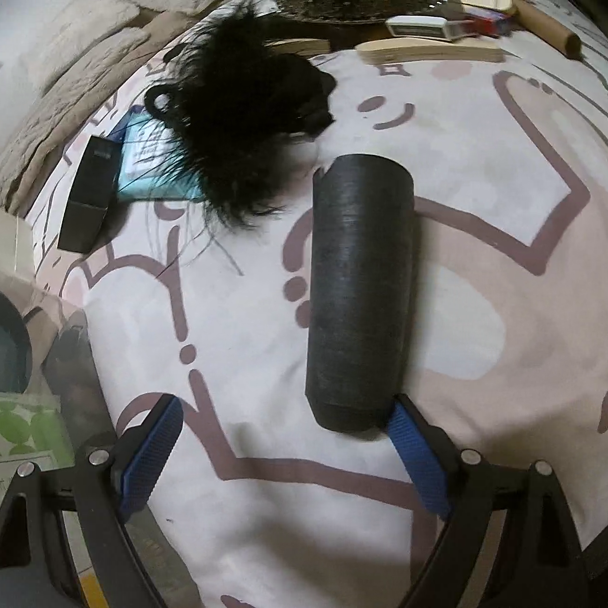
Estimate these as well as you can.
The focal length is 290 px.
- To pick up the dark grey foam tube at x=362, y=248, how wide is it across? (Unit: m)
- 0.038 meters
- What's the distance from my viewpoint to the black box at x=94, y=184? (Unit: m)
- 0.219 meters
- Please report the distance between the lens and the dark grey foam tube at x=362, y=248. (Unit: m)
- 0.096 meters
